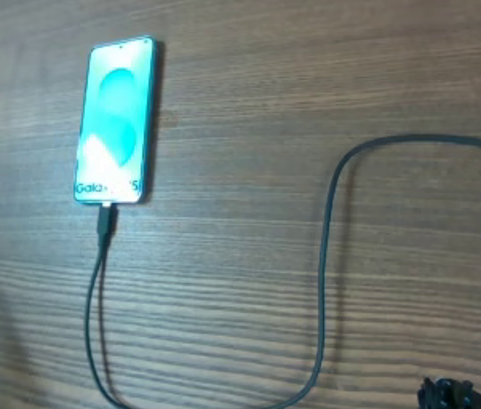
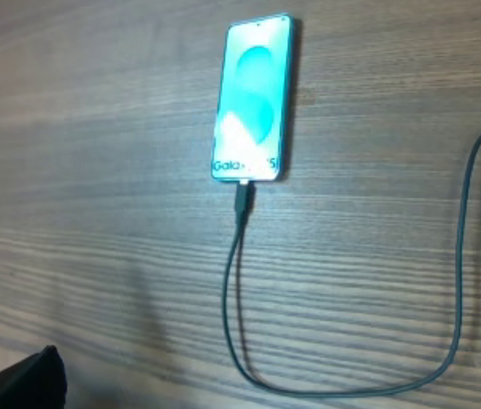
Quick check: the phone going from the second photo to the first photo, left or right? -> Left
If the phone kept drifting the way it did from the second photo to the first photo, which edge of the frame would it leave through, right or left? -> Left
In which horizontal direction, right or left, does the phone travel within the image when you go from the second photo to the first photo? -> Left
